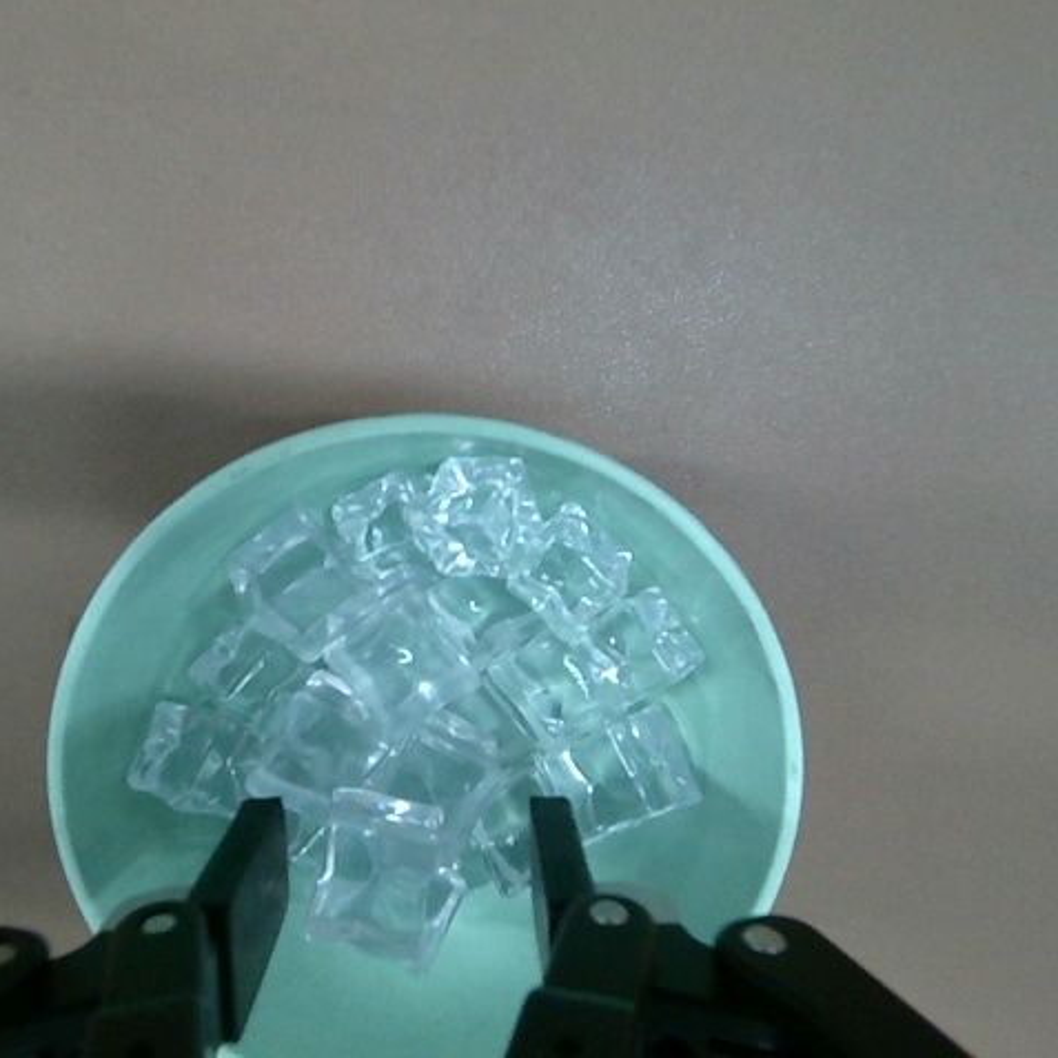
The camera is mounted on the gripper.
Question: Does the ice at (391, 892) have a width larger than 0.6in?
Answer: Yes

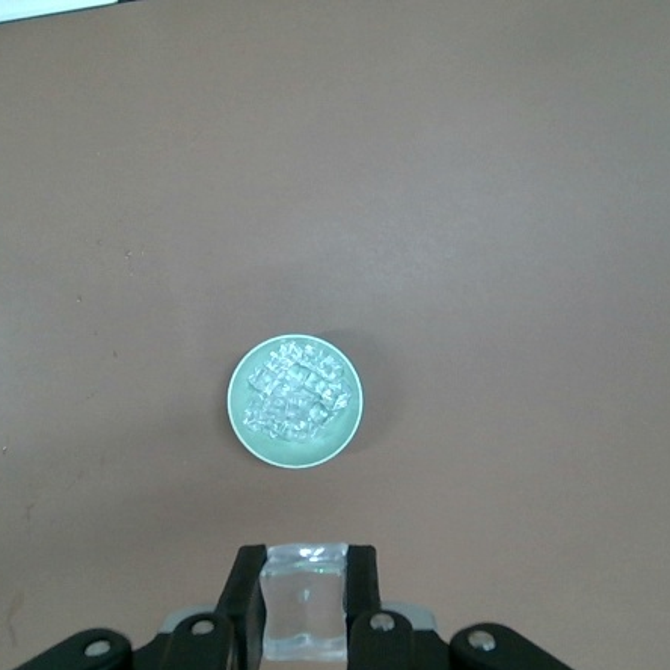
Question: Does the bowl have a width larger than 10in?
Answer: No

